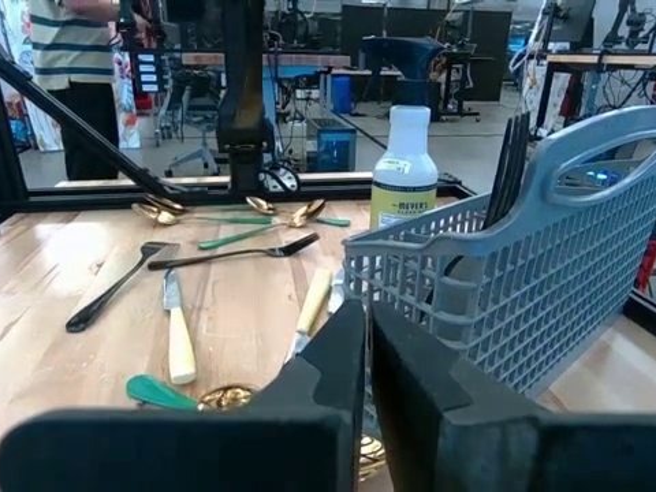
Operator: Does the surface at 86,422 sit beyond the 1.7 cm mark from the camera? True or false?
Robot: true
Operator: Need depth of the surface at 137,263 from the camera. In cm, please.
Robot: 53.0 cm
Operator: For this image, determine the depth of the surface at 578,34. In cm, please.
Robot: 360.0 cm
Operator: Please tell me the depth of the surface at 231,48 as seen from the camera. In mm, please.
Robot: 632 mm
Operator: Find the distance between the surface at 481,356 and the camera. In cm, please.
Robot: 22.0 cm
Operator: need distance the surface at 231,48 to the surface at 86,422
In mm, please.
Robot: 679 mm
